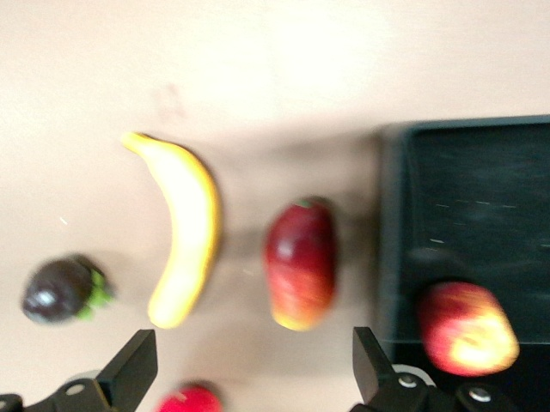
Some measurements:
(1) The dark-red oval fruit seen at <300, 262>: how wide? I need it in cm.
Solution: Roughly 6.1 centimetres.
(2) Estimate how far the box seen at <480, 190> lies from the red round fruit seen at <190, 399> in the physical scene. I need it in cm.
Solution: They're about 35.3 centimetres apart.
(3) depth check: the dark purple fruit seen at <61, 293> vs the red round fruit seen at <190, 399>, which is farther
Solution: The red round fruit lies farther out.
